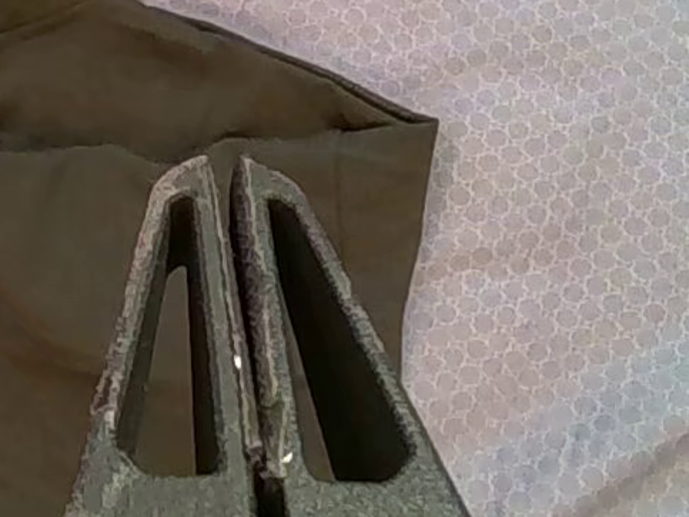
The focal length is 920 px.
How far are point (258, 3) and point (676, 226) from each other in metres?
0.17

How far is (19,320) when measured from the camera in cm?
31.3

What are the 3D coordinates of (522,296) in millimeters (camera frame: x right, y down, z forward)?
(58, 12, 335)

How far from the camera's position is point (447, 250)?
13.21 inches

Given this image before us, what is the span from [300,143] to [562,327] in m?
0.11

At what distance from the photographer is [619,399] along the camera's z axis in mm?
333

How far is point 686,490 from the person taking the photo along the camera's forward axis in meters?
0.33

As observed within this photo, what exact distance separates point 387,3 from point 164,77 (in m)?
0.09

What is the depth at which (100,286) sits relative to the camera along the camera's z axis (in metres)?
0.31

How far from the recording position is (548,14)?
348 mm

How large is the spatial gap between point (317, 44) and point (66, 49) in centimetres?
9.4

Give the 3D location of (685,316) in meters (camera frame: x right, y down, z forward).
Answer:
(0.110, 0.018, 0.338)

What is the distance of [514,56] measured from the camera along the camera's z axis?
345 millimetres

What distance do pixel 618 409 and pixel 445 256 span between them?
74 millimetres

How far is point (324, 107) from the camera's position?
13.15 inches

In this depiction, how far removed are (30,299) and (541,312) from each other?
0.17m

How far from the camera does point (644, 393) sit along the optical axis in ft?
1.10

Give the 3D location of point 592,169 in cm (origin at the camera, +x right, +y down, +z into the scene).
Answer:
(8.3, -3.2, 34.2)
